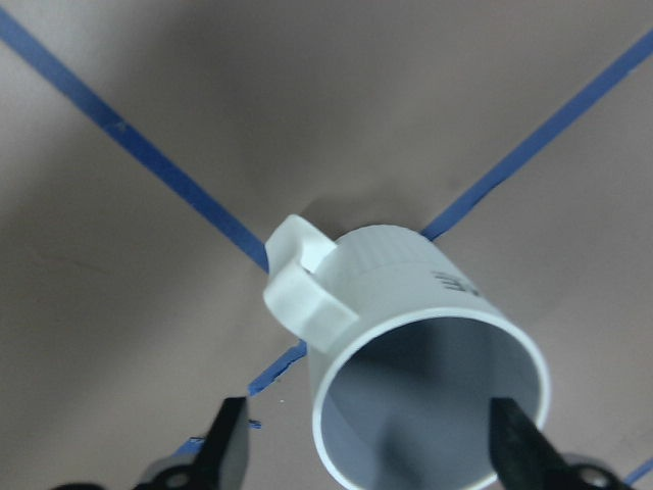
| pixel (569, 191) depth (from camera) | 267 mm |
| more distant: pixel (186, 397) or pixel (469, 292) | Pixel (186, 397) |
| straight-line distance pixel (34, 291) to pixel (469, 292) | 214 mm |
| depth to pixel (563, 76) | 244 mm |
| range to pixel (199, 336) | 264 mm |
| depth reading for pixel (34, 291) | 242 mm |
| pixel (360, 236) depth value | 245 mm |
